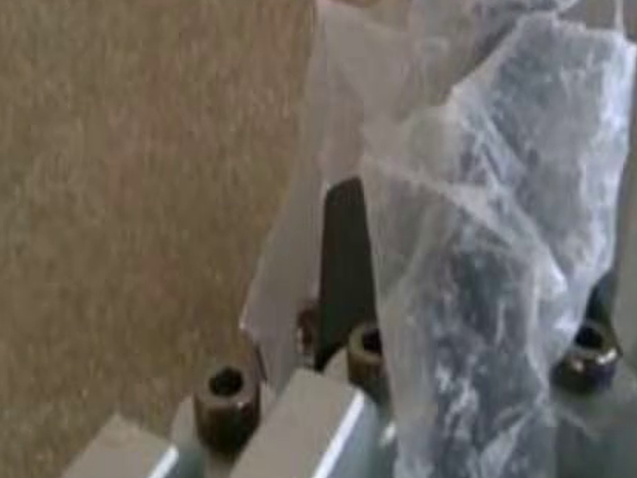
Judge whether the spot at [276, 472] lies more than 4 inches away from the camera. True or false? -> false
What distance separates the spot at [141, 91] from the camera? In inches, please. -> 17.5 inches
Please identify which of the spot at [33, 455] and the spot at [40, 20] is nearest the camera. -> the spot at [33, 455]
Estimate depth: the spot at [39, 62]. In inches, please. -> 17.1 inches
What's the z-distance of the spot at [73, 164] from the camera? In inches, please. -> 16.4 inches
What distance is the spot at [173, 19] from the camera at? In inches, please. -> 18.4 inches
